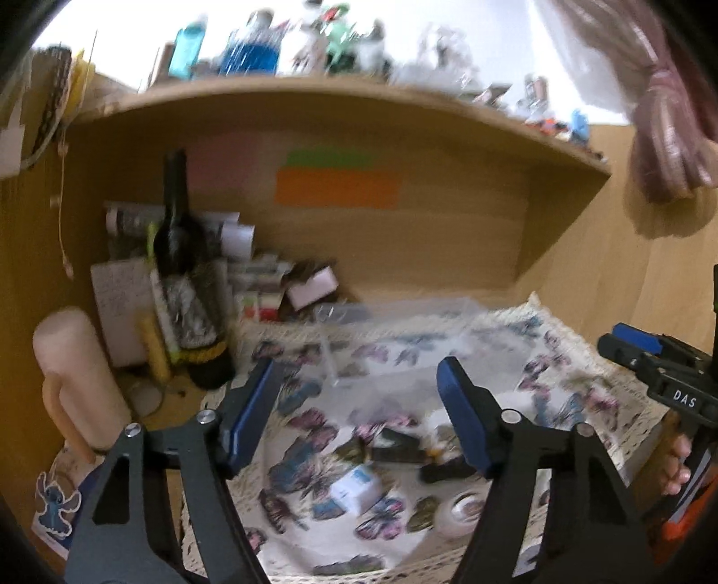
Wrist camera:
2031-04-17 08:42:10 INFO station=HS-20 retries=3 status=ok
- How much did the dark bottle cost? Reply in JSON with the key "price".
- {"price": "can't tell from the photo"}
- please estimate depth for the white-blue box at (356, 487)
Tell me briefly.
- I'd say 17.6 cm.
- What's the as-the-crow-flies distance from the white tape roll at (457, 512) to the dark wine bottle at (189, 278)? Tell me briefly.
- Somewhere around 33.1 cm.
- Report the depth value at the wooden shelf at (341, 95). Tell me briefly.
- I'd estimate 20.5 cm.
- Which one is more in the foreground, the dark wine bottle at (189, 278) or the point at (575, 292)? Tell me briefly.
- The dark wine bottle at (189, 278), by the look of it.
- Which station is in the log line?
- HS-20
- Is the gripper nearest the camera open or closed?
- The gripper is open, with its two fingers spread apart.
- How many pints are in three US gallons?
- There are 24 US pints in three US gallons.
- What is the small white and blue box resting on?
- It is resting on a cloth printed with butterflies.
